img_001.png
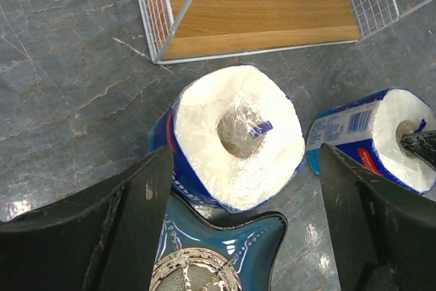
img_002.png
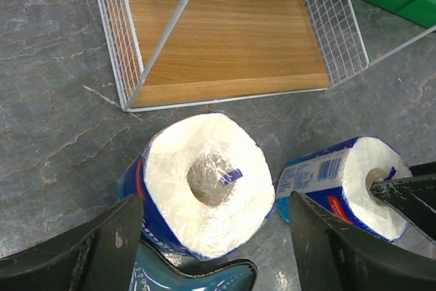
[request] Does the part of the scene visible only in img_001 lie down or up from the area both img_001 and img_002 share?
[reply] down
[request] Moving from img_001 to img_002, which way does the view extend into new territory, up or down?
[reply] up
